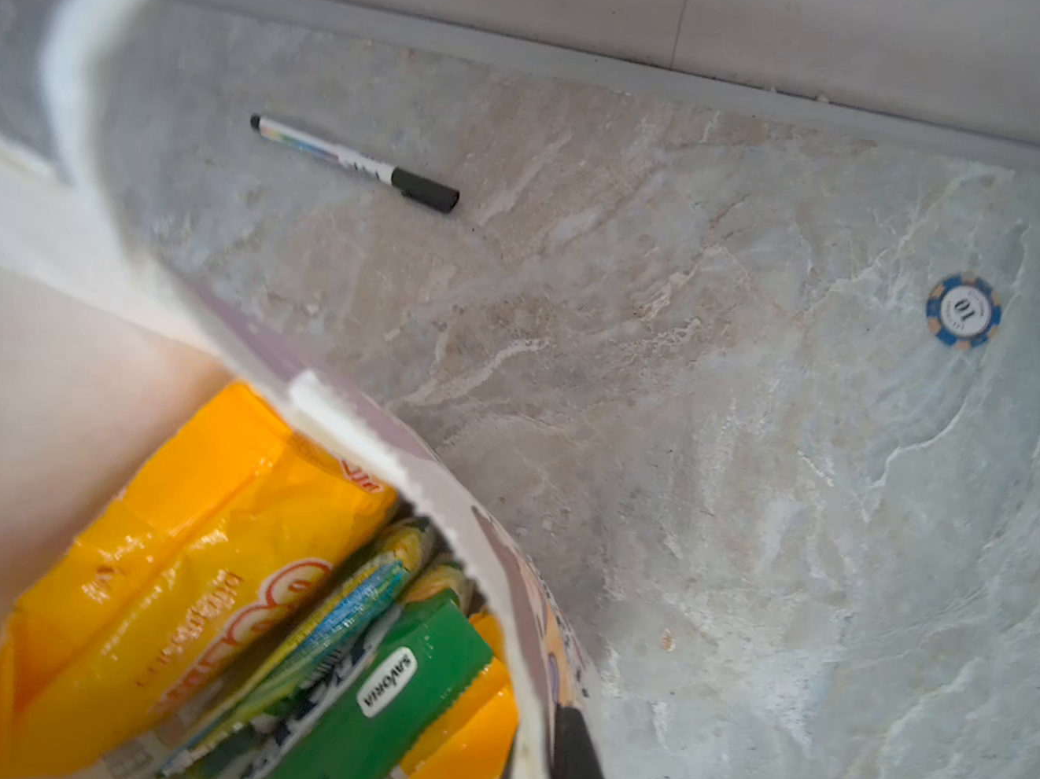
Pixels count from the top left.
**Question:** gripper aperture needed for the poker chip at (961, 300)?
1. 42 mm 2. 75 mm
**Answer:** 1.

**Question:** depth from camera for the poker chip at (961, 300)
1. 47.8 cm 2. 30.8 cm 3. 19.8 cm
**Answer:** 2.

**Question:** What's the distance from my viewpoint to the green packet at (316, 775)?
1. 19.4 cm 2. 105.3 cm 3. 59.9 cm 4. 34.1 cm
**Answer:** 1.

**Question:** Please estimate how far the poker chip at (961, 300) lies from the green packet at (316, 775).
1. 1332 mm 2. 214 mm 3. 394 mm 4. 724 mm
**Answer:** 3.

